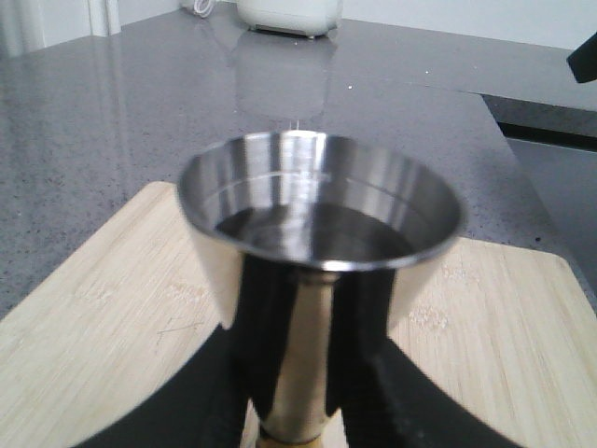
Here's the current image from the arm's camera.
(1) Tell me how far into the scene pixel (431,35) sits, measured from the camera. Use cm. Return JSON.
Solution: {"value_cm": 108.7}
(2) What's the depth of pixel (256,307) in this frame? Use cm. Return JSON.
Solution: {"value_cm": 6.5}
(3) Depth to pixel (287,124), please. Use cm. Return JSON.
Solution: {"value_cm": 48.4}
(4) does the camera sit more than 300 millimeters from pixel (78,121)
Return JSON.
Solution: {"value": true}
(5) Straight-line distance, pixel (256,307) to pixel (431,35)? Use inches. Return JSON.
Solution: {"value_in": 45.1}
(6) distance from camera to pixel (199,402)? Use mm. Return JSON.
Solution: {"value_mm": 67}
